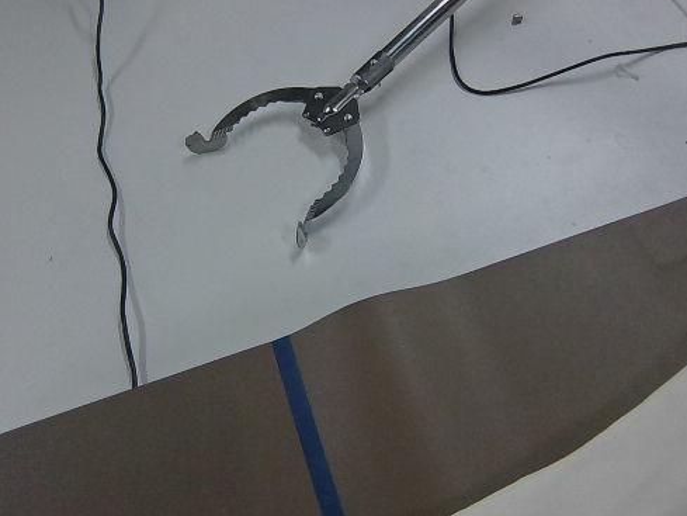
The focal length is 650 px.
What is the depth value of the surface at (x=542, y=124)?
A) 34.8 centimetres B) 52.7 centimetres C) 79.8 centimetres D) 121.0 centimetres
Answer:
B
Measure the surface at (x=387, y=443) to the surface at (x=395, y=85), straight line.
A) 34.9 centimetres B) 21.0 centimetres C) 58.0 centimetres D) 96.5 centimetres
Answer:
A
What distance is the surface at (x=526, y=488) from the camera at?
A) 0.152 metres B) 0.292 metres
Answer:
B
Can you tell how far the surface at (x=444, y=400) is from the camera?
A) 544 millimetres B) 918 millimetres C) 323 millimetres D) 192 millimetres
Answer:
C
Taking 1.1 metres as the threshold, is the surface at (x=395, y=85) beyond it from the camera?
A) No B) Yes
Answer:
A
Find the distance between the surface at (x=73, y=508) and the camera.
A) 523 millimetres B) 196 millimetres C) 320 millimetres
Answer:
C
